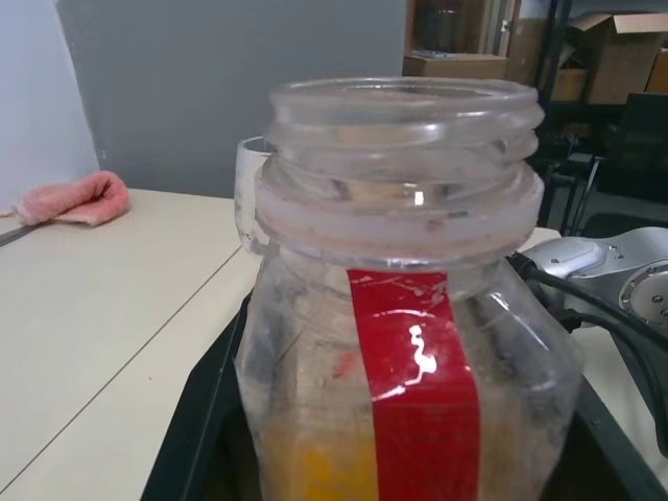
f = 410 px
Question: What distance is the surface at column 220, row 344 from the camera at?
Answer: ~2.9 in

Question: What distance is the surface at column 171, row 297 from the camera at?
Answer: ~15.5 in

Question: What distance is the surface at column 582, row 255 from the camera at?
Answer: ~10.1 in

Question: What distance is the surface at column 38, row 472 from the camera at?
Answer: ~9.3 in

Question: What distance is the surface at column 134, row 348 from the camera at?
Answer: ~13.0 in

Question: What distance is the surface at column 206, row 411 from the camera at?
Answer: ~2.4 in

